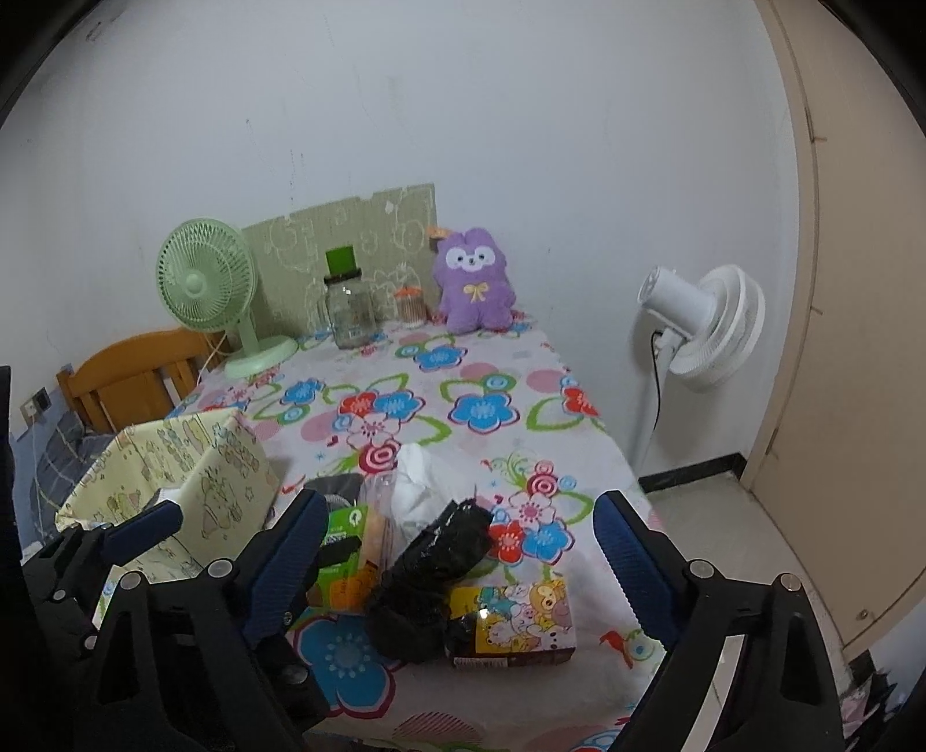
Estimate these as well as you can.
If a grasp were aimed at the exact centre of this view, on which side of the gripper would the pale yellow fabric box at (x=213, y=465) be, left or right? left
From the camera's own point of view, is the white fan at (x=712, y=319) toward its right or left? right
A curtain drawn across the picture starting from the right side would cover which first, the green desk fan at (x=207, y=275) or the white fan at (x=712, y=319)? the white fan
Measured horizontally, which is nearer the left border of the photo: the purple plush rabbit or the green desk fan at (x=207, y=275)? the green desk fan
